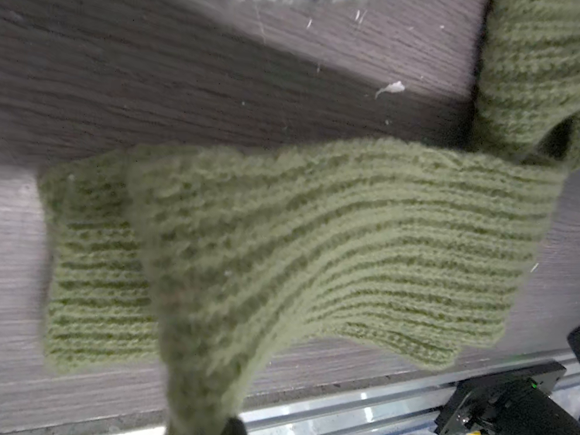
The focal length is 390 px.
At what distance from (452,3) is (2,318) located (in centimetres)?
21.1

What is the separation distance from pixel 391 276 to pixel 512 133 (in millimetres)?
78

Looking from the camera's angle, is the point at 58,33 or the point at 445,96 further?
the point at 445,96

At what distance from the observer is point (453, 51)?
0.626ft

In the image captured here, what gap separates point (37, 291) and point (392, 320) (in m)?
0.155

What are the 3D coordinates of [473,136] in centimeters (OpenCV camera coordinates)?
(8.5, -3.7, 21.5)

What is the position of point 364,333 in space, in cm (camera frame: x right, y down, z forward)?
(3.3, 5.2, 19.8)

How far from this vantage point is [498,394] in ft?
1.422

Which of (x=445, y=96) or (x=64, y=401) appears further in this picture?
(x=445, y=96)

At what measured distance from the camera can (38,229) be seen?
0.120m

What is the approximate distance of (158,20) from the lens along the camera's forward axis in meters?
0.115

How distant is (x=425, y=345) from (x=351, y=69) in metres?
0.129

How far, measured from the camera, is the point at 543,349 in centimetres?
47.2

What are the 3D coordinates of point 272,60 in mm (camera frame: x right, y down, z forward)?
(-7, -53, 143)

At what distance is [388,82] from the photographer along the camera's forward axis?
0.582ft

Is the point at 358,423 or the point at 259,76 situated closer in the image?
the point at 259,76

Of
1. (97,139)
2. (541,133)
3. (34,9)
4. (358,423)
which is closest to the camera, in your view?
(34,9)

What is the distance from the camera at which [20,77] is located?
3.89 inches

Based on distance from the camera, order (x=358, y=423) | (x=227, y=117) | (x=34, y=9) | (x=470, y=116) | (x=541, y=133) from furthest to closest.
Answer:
(x=358, y=423), (x=470, y=116), (x=541, y=133), (x=227, y=117), (x=34, y=9)

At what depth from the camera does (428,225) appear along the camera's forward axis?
184 millimetres

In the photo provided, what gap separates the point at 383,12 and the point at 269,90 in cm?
5.2

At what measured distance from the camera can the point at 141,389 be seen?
18.2 centimetres

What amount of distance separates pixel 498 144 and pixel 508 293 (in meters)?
0.068
